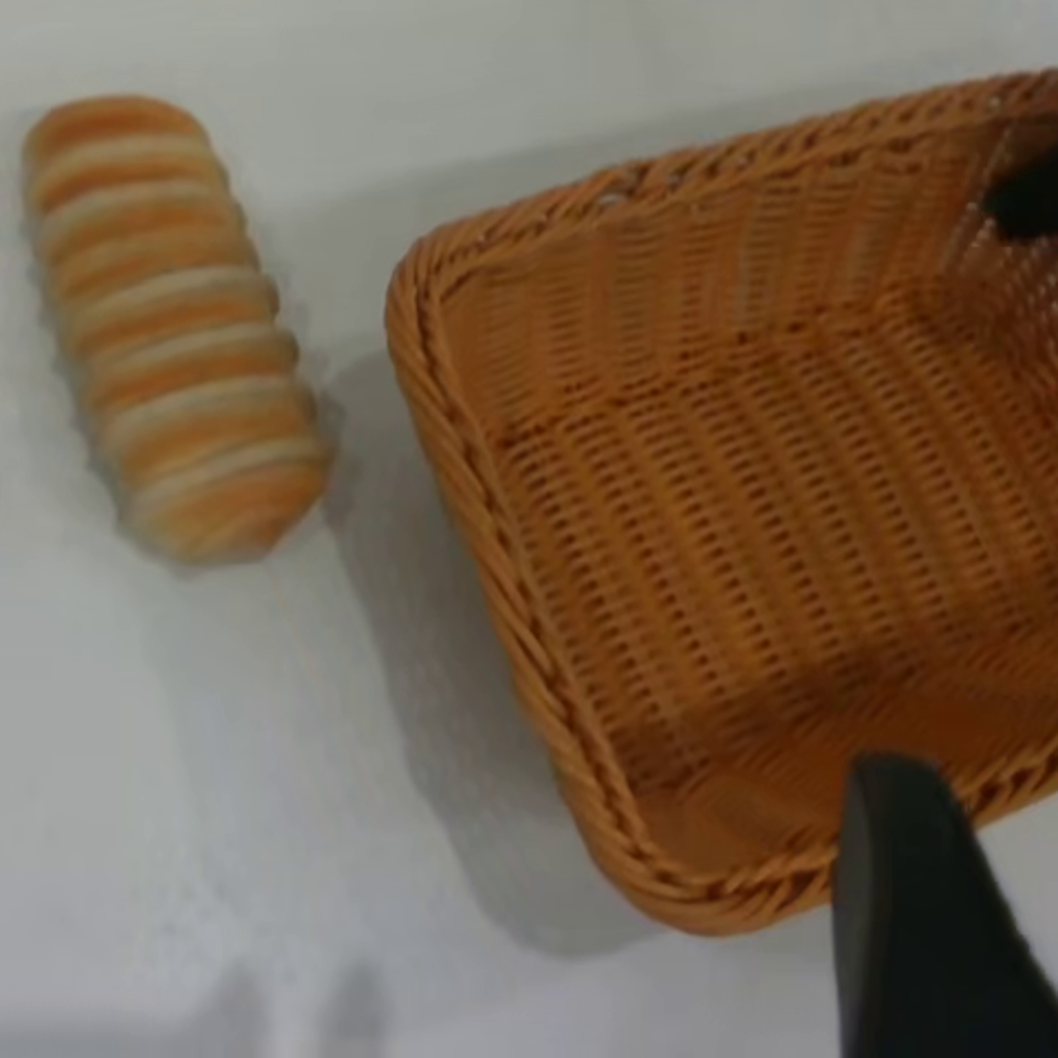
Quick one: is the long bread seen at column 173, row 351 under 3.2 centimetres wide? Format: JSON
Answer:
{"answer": false}
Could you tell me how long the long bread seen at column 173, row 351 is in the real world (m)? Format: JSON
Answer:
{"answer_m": 0.144}
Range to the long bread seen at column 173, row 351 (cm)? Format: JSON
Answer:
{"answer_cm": 38.0}
